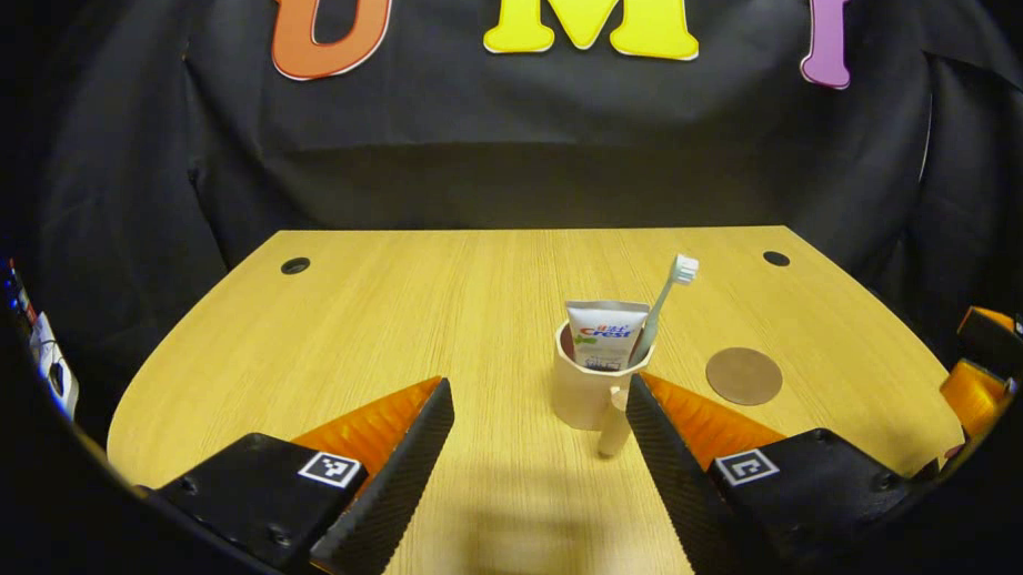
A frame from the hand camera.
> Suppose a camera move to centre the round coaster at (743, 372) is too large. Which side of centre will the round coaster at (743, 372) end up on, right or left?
Left
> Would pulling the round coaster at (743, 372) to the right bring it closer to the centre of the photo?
No
